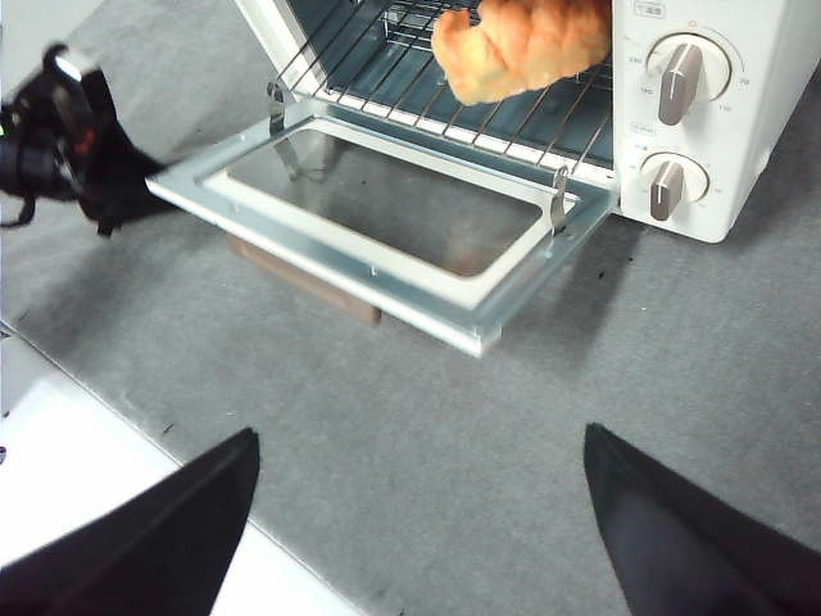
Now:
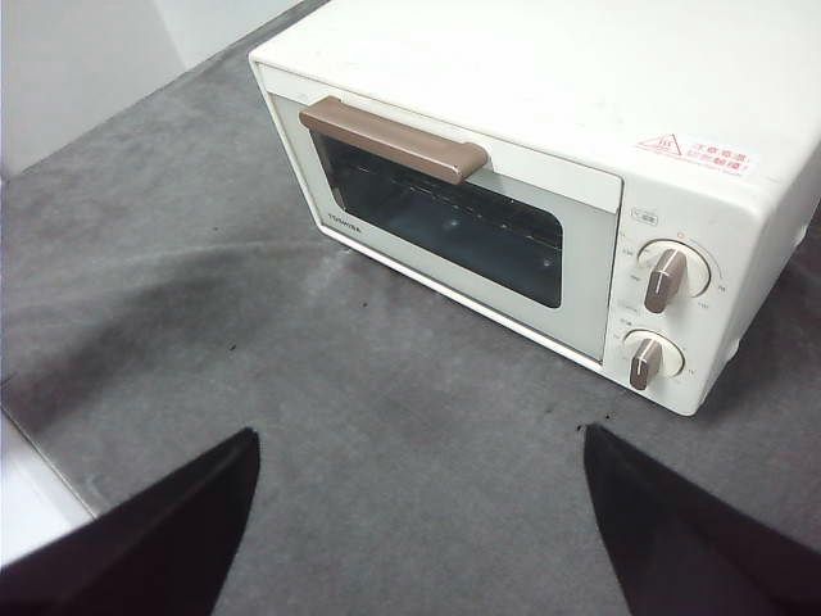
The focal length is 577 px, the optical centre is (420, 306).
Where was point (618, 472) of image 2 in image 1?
on the gripper
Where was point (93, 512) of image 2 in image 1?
[132, 423]
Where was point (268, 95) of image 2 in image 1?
out of view
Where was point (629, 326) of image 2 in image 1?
[645, 151]
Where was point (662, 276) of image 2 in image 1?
[675, 77]
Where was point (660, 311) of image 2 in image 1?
[676, 121]
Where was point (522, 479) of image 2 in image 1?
[546, 333]
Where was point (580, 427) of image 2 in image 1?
[602, 275]
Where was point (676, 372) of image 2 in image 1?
[701, 195]
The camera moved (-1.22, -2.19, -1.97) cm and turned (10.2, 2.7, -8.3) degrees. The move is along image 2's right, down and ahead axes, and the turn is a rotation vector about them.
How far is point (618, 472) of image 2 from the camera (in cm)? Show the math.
Match in image 1: it moves with the camera, so can't triangulate
Depth ≈ 10.2 cm
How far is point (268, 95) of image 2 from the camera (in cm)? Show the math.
Match in image 1: out of view, so can't triangulate
Depth ≈ 44.6 cm
